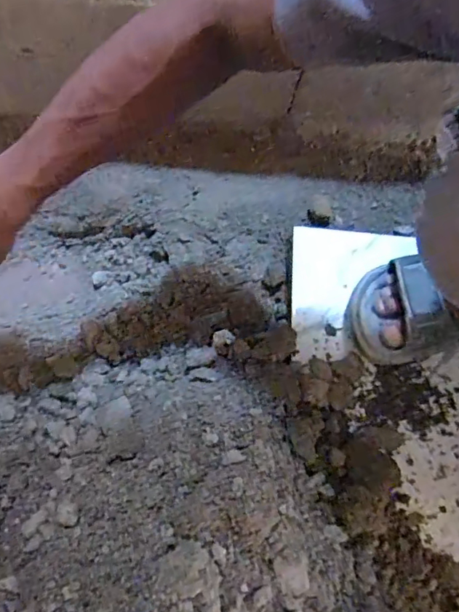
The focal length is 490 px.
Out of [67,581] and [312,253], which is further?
[312,253]

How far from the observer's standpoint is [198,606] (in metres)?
0.371

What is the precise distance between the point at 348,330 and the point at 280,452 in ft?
0.575

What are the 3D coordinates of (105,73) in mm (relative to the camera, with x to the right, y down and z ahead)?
(-92, -170, 345)

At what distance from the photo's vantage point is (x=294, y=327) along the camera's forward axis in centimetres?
57.9

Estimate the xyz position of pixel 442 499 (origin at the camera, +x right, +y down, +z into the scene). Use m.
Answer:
(0.207, 0.192, 0.533)

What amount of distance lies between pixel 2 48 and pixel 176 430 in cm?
48.8

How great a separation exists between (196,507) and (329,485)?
0.135 meters

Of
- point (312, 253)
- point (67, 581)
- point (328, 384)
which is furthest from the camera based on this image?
point (312, 253)

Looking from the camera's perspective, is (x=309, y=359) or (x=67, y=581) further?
(x=309, y=359)

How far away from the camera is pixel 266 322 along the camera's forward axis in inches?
23.97

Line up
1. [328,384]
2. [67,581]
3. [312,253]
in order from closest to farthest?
[67,581]
[328,384]
[312,253]

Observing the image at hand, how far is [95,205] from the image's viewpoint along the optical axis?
0.652m

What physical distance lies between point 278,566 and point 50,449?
0.903ft

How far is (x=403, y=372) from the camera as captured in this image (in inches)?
22.55

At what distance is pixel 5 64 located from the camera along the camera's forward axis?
57.3cm

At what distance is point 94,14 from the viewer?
520mm

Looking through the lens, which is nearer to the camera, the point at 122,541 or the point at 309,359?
the point at 122,541

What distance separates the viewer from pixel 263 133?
0.682 m

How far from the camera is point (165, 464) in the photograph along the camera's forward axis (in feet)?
1.553

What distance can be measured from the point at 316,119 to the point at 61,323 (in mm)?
442

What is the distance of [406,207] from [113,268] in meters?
0.404

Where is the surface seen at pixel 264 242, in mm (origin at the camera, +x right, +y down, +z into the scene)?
(40, -84, 648)
